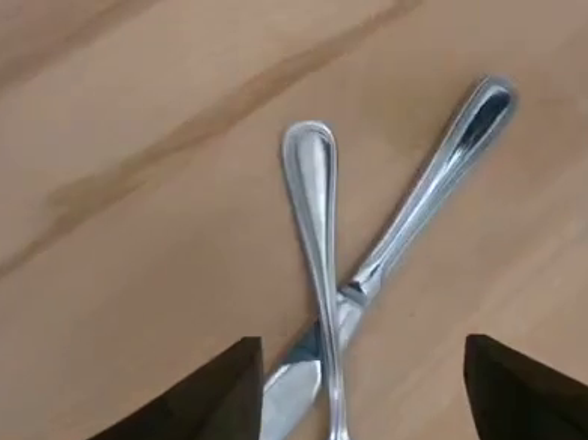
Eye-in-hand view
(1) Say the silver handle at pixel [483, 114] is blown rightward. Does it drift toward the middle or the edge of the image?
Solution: The edge
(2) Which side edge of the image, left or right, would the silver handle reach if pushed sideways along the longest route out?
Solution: Left
